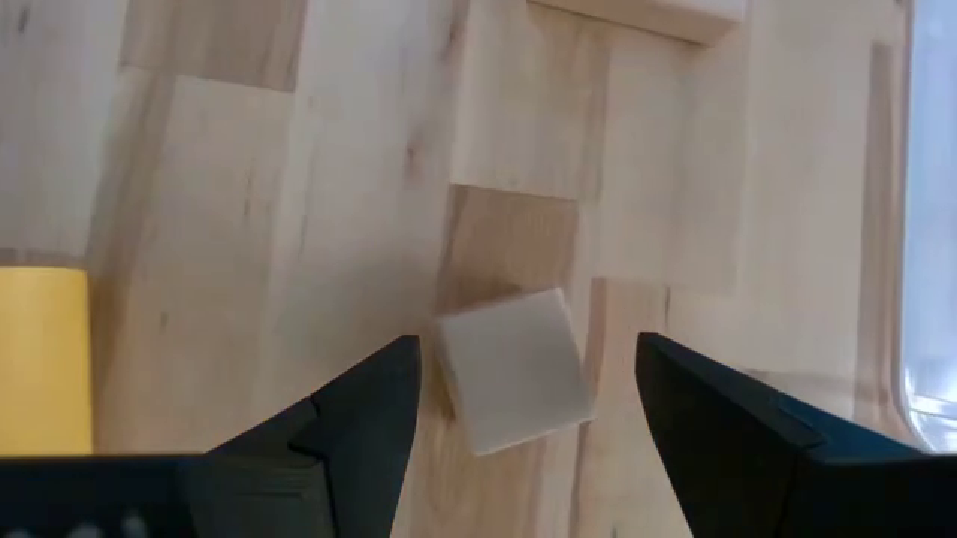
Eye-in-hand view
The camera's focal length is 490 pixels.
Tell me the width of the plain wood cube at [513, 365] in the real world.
Around 1.1 inches across.
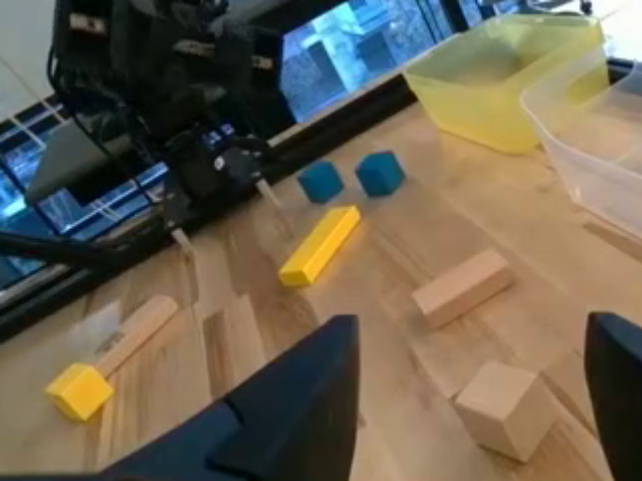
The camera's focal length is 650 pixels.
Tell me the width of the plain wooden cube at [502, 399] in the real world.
Around 1.6 inches across.
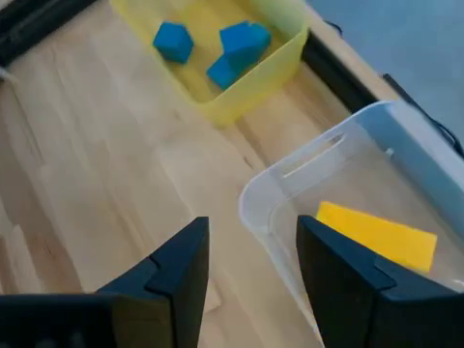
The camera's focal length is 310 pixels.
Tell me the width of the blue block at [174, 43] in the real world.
Around 1.6 inches across.
